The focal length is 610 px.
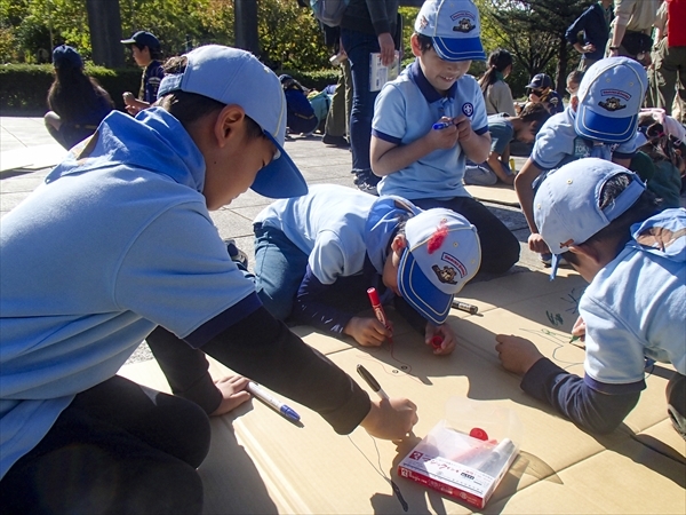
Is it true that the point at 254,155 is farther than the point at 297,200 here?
No

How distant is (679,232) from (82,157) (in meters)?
1.16

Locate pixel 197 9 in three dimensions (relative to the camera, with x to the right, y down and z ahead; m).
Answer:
(-5.87, -9.96, 24.48)

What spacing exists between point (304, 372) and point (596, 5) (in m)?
6.61

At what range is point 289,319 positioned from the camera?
2.20 meters

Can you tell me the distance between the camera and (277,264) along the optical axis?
2273 millimetres

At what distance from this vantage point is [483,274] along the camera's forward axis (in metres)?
2.71

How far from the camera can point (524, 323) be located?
2.18 metres

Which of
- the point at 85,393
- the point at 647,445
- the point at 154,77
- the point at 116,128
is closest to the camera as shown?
the point at 116,128

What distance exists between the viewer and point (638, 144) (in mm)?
2869

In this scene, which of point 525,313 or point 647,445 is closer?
point 647,445

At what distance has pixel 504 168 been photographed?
4523 mm

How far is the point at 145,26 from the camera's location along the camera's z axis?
2416cm

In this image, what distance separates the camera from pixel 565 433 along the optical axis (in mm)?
1508

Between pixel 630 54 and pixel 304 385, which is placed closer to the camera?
pixel 304 385

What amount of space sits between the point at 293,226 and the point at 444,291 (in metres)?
0.80

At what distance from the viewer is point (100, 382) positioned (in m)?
1.12

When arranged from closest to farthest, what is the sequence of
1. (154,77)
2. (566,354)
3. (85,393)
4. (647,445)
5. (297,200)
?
(85,393) → (647,445) → (566,354) → (297,200) → (154,77)

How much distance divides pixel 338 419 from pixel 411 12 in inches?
971

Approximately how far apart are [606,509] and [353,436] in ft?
1.88

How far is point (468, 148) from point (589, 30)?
4.35 meters

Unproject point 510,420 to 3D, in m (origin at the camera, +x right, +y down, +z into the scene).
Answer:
(0.41, 0.40, 1.49)

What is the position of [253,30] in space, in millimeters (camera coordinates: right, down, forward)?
(-1942, -4911, 13164)
